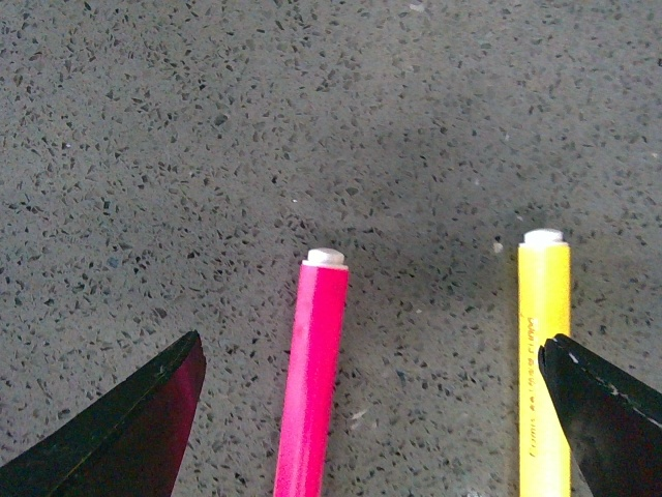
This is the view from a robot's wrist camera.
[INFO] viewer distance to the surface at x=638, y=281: 5.4 inches.
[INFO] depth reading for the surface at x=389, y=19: 5.6 inches.
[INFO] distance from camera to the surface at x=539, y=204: 5.5 inches.
